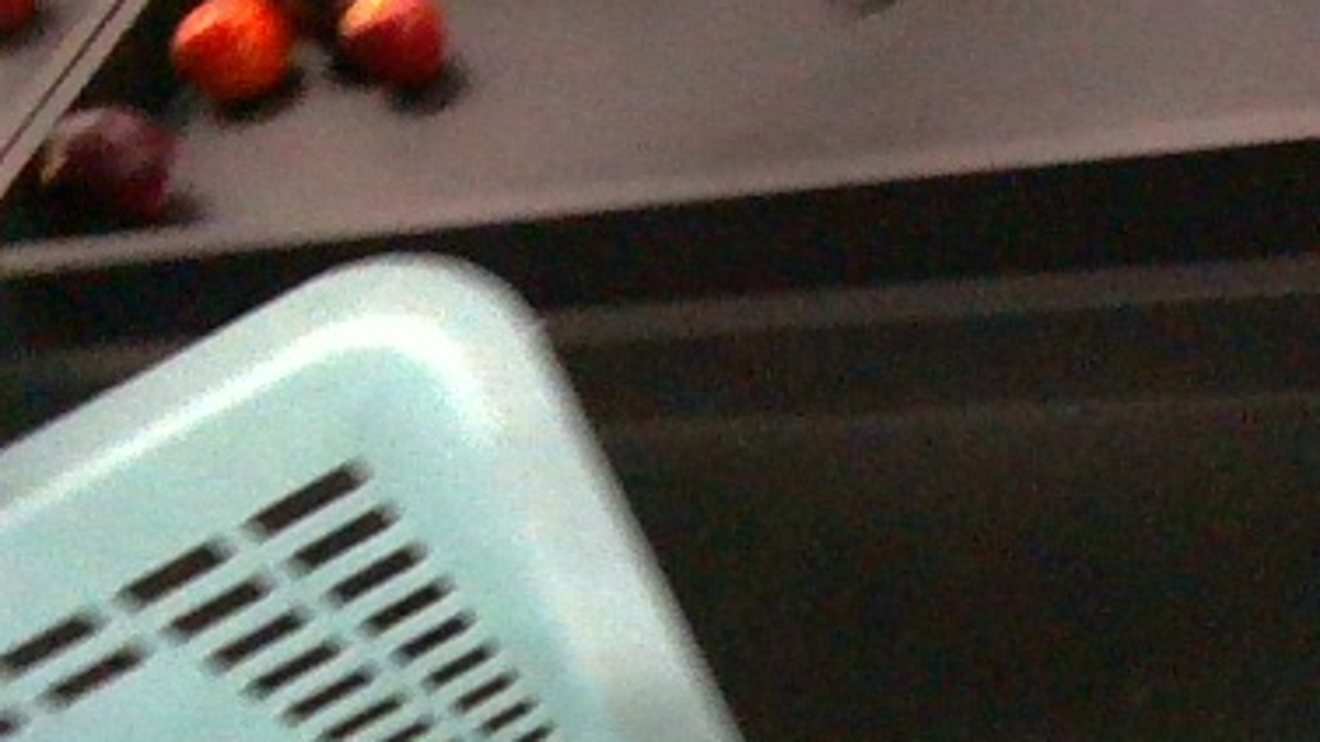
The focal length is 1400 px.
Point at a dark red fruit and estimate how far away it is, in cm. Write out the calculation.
Position in the image: (106, 159)
Endpoints: (40, 164), (169, 164)
Span in pixels = 169 - 40 = 129 px
True span ~ 9.1 cm
Distance from the camera = focal length * true span / span in pixels = 1400 * 9.1 / 129 = 98.8 cm
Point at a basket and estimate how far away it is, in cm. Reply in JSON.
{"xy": [323, 565], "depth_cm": 29.4}
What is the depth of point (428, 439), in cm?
27.5
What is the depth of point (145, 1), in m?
1.151
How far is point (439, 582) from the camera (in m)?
0.312
